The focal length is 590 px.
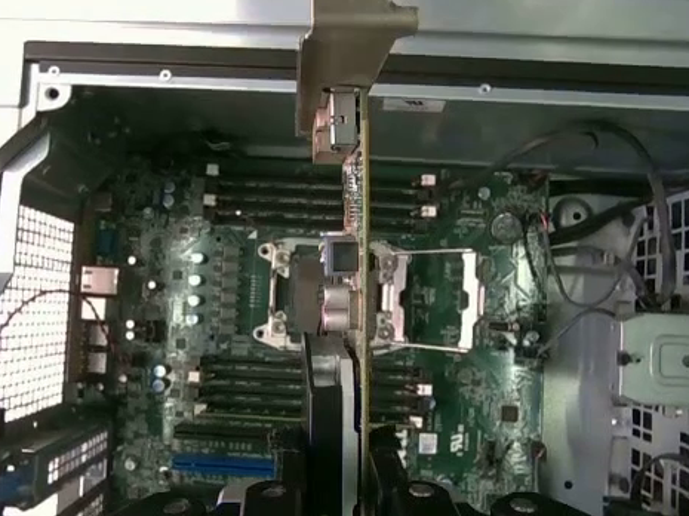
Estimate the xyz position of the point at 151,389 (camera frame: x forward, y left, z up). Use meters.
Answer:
(0.381, 0.129, -0.088)

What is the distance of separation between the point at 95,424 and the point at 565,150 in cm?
32.8

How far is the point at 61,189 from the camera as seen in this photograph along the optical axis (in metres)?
0.309

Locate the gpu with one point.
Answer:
(350, 208)

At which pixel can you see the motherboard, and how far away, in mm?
(190, 297), 383 mm

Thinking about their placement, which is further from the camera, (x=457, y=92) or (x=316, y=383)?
(x=457, y=92)

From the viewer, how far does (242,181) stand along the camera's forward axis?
392 millimetres

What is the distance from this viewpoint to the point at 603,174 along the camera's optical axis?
40.1cm

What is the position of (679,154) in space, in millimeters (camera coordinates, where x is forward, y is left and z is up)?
(349, -193, 59)

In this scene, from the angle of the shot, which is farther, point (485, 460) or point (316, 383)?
point (485, 460)

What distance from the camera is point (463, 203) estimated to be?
400 millimetres

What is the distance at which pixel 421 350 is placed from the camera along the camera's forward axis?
39.1cm

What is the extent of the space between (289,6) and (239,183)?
14.2cm

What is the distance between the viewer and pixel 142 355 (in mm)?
383

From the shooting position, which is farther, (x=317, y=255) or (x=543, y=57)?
(x=543, y=57)

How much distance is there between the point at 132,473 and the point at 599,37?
453 millimetres

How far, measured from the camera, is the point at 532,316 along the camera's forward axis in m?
0.393

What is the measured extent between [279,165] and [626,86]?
0.216 meters

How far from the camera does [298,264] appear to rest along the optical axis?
1.279 ft
